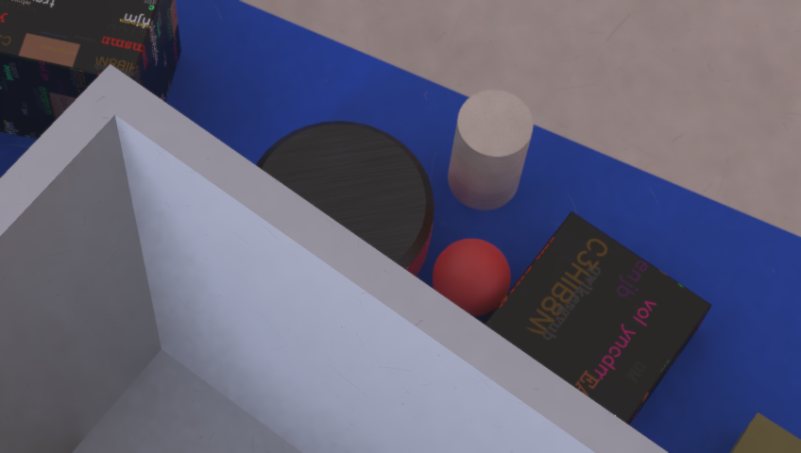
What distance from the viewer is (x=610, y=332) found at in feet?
2.467

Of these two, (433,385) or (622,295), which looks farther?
(622,295)

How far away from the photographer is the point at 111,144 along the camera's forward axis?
0.581 metres

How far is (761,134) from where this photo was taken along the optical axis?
1.744 metres

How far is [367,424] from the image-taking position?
0.655m

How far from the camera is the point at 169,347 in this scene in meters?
0.754

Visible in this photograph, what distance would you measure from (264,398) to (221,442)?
41 millimetres

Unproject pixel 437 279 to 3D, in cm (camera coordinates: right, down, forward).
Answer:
(1.7, 2.4, 76.3)

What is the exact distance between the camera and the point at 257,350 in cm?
67.3

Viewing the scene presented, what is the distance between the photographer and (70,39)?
0.743 metres

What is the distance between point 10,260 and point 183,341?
0.173m

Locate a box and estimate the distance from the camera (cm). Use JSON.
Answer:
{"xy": [599, 317], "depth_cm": 75.5}

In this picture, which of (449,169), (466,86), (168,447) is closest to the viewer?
(168,447)

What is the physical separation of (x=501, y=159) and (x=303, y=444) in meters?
0.152

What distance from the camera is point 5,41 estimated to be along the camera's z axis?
2.431 feet

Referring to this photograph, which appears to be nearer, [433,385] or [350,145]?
[433,385]

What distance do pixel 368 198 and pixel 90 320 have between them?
0.508 feet

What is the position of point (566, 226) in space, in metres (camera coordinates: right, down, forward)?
(0.075, 0.000, 0.773)
